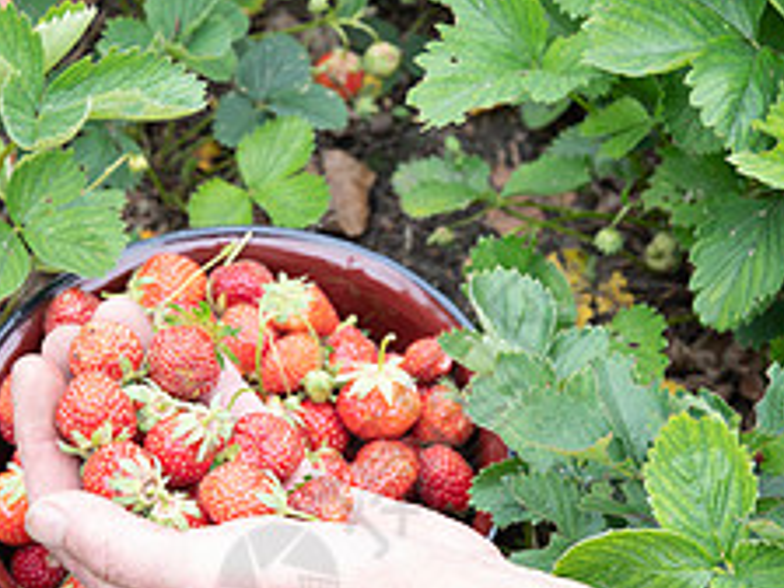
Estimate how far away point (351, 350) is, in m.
0.854
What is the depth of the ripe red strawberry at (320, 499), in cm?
78.8
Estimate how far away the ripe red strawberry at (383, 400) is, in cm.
83.6
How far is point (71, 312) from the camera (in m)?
0.848
